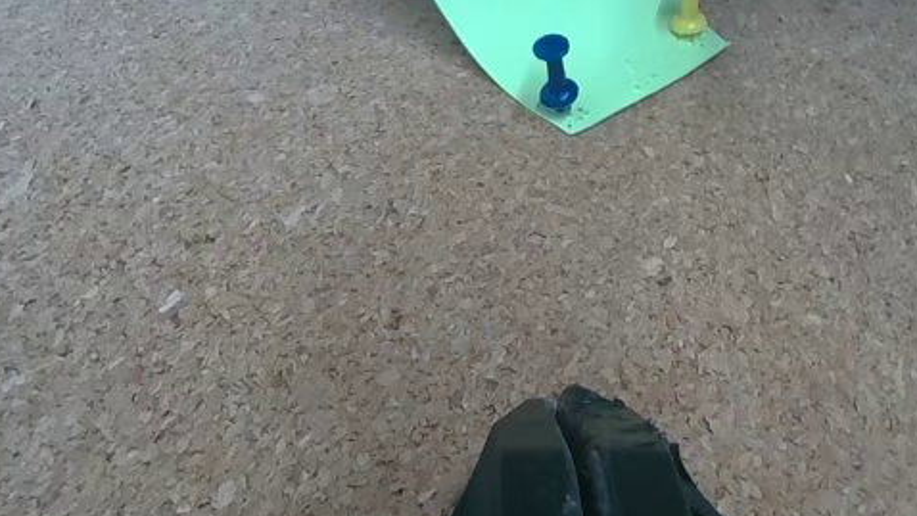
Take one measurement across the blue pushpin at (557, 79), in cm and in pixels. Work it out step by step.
True span ≈ 1.4 cm
Opposite edges: (551, 34), (561, 110)
Apparent span = √((561 - 551)² + (110 - 34)²) = 77 px
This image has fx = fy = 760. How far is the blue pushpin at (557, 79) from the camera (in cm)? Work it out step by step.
Distance from the camera = focal length · true span / apparent span = 760 · 1.4 / 77 = 13.8 cm
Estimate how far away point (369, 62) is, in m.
0.159
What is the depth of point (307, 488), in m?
0.100
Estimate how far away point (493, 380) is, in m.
0.111
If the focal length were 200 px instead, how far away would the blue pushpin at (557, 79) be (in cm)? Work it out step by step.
Distance from the camera = focal length · true span / apparent span = 200 · 1.4 / 77 = 3.6 cm
